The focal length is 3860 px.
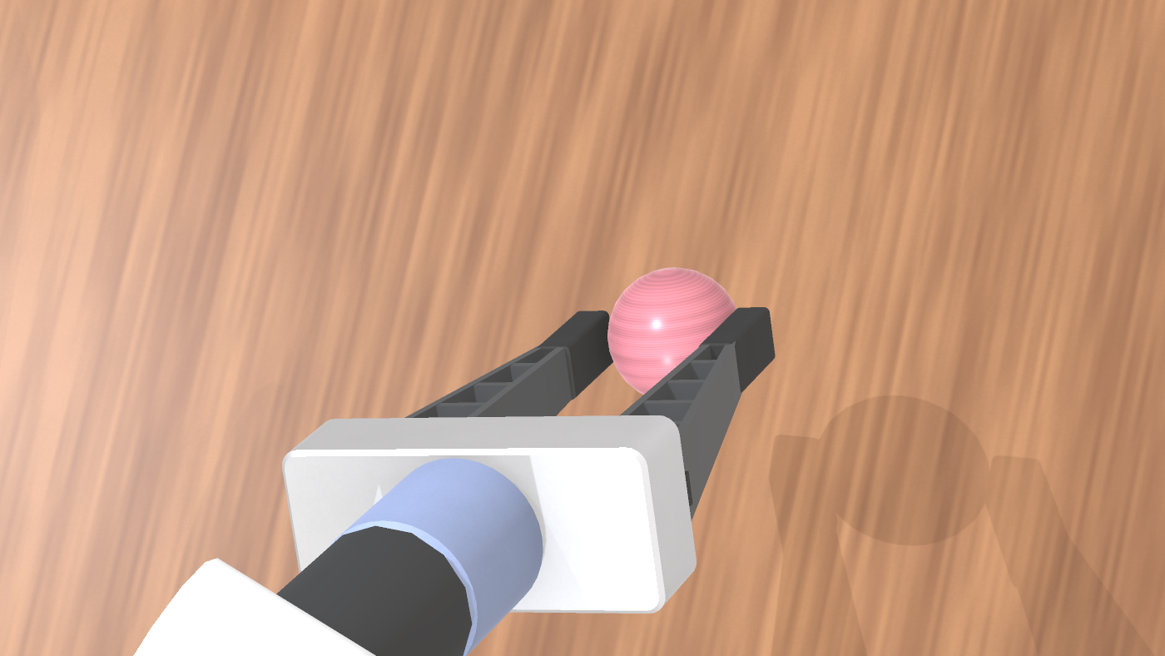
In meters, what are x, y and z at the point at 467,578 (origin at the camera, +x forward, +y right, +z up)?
(0.885, -0.026, -0.057)

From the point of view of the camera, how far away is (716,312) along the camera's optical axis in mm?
1055

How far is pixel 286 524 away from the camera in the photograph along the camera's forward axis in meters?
1.174

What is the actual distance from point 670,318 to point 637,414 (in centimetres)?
7.6

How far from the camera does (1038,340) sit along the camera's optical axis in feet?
3.877

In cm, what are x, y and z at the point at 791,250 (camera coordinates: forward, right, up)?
(118.8, 6.4, 2.4)

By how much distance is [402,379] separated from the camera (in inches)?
46.52

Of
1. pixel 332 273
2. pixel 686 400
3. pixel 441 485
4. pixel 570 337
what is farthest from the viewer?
pixel 332 273

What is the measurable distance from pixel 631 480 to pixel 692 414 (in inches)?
2.26

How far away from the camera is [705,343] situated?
103.1 cm

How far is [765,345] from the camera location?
1.051 m

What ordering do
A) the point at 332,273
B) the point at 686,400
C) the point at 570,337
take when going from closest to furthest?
the point at 686,400, the point at 570,337, the point at 332,273

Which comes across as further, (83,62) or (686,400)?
(83,62)

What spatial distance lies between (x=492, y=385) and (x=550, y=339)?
0.134ft

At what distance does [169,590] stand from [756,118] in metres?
0.232

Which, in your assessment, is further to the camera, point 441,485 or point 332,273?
point 332,273

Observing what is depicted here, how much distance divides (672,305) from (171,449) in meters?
0.201

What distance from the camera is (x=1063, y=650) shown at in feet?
3.821

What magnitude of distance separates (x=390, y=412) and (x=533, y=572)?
264 mm

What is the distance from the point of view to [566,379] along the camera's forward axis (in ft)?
3.432

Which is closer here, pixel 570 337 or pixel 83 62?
pixel 570 337

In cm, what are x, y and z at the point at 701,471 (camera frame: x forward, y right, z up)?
(96.9, 3.0, -3.6)

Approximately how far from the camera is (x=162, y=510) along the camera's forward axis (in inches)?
46.27
